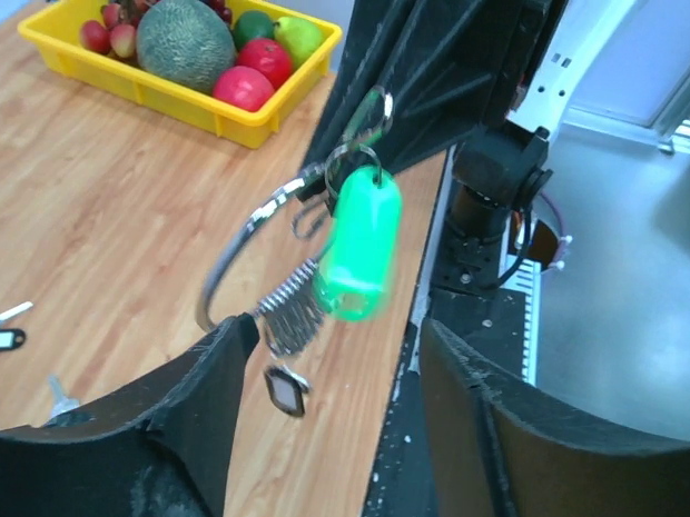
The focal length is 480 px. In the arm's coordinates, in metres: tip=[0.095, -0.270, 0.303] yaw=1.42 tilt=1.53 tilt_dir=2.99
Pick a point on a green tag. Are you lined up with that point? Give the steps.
Green tag: at (353, 280)
Spot straight below the gripper: (332, 327)
Gap right in the image ≈ 0.004 m
Gap up in the image ≈ 0.002 m
Image right, in the arm's axes = (cos(yaw), sin(yaw)) = (cos(1.42), sin(1.42)) = (0.150, 0.989)
Image up, in the arm's axes = (-sin(yaw), cos(yaw)) = (-0.989, 0.150)
Move = gap right * image right + gap up * image up = 0.004 * (0.150, 0.989) + 0.002 * (-0.989, 0.150) = (-0.001, 0.004) m
Target = tip + move = (0.095, -0.270) + (-0.001, 0.004) = (0.094, -0.266) m
Length of the move = sqrt((-0.001)^2 + 0.004^2) = 0.004 m
Lined up (within 0.02 m)? 0.004 < 0.02, so yes
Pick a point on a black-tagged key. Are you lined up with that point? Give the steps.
Black-tagged key: at (5, 339)
Spot straight below the gripper: (332, 327)
Gap right in the image ≈ -0.289 m
Gap up in the image ≈ 0.134 m, after correcting for the viewing angle (in raw pixels, the point is below the landing spot)
Image right, in the arm's axes = (cos(yaw), sin(yaw)) = (cos(1.42), sin(1.42)) = (0.150, 0.989)
Image up, in the arm's axes = (-sin(yaw), cos(yaw)) = (-0.989, 0.150)
Move = gap right * image right + gap up * image up = -0.289 * (0.150, 0.989) + 0.134 * (-0.989, 0.150) = (-0.176, -0.266) m
Target = tip + move = (0.095, -0.270) + (-0.176, -0.266) = (-0.081, -0.536) m
Length of the move = sqrt((-0.176)^2 + (-0.266)^2) = 0.319 m
Lined up (within 0.02 m)? 0.319 >= 0.02, so no
